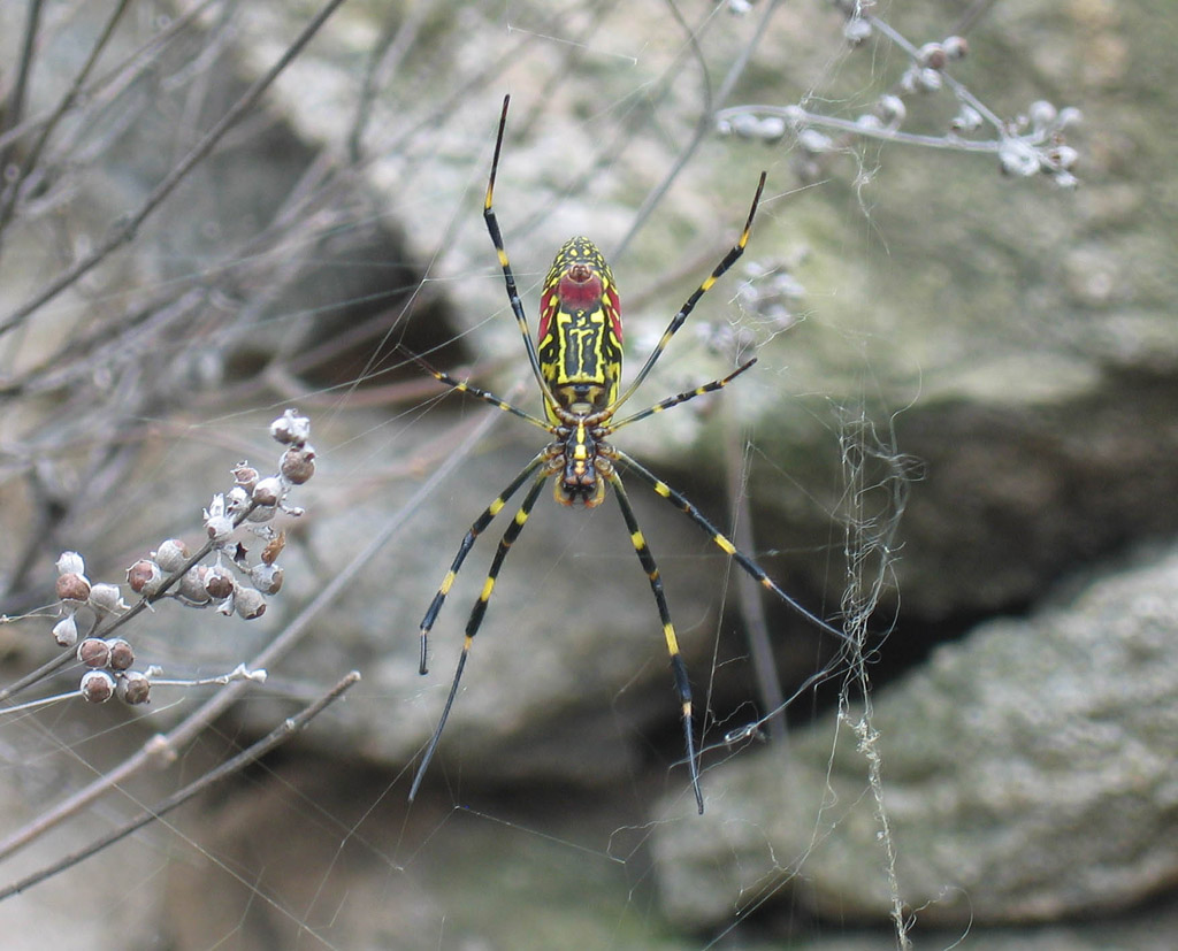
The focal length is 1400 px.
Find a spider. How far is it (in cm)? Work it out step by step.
Pixel: (586, 438)
Endpoints: (509, 97), (697, 803)
Size in the image = √((697 − 509)² + (803 − 97)²) = 731 px
Real size ≈ 8.4 cm
Distance = focal length × real size / size in the image = 1400 × 8.4 / 731 = 16.1 cm
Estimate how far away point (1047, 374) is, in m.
0.226
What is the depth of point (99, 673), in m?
0.109
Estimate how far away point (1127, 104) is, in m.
0.228
